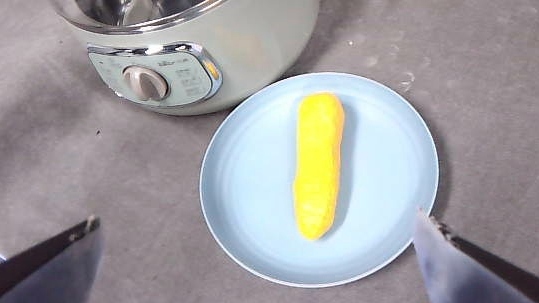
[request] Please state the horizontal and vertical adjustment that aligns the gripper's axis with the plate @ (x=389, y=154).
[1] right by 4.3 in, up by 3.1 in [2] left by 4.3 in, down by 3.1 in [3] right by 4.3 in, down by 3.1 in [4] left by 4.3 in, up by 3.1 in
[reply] [3]
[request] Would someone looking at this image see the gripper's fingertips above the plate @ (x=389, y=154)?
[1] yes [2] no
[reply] [2]
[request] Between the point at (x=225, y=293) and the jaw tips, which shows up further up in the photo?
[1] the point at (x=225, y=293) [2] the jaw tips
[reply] [2]
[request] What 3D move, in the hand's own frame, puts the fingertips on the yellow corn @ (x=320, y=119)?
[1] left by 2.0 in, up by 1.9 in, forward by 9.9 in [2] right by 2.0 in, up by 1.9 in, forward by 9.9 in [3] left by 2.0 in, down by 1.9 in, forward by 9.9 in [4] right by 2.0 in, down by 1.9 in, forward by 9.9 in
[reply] [4]
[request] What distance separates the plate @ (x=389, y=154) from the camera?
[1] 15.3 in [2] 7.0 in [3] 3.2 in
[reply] [1]
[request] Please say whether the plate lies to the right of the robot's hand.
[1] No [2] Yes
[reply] [2]
